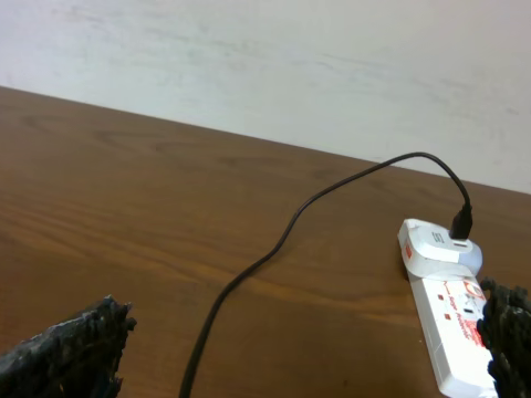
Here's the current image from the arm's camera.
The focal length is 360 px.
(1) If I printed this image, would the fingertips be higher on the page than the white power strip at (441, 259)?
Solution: No.
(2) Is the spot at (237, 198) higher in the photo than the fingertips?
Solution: Yes.
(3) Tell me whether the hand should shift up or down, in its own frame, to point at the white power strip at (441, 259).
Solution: Down.
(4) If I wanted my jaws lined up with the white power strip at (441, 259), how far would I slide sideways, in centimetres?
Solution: Right: 13.3 cm.
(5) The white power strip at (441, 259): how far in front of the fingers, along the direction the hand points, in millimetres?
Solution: 203 mm.
